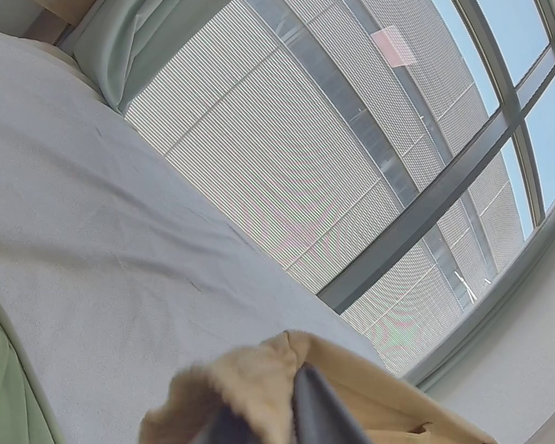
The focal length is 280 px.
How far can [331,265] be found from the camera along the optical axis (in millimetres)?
1444

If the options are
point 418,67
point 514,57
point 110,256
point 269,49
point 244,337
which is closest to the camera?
point 110,256

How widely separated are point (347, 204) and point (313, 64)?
2.136 feet

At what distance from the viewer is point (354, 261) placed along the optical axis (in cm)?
146.9

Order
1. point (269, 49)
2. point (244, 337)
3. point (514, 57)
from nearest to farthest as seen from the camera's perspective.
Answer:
point (244, 337) → point (269, 49) → point (514, 57)

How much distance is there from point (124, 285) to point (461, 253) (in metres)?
1.840

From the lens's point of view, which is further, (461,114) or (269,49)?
(461,114)

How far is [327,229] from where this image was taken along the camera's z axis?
135.1cm

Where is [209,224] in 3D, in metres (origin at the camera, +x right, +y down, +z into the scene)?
(-0.187, 0.007, 0.769)

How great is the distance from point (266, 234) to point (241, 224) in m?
0.130

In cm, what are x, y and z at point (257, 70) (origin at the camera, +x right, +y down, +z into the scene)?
(-7.6, -57.5, 98.8)

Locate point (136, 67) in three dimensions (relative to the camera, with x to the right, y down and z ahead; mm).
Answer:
(-456, -497, 780)

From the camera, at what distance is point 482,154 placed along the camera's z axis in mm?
1315

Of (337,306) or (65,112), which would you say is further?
(337,306)

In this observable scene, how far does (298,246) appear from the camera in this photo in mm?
1336

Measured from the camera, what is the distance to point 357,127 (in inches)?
47.33

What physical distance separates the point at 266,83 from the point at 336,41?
1.180ft

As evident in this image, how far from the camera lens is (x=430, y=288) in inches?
62.02

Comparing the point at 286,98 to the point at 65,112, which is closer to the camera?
the point at 65,112

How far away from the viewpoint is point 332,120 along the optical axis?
3.797 feet

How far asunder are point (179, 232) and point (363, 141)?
997 mm

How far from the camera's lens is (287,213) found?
125.2 centimetres

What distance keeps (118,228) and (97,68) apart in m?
0.660
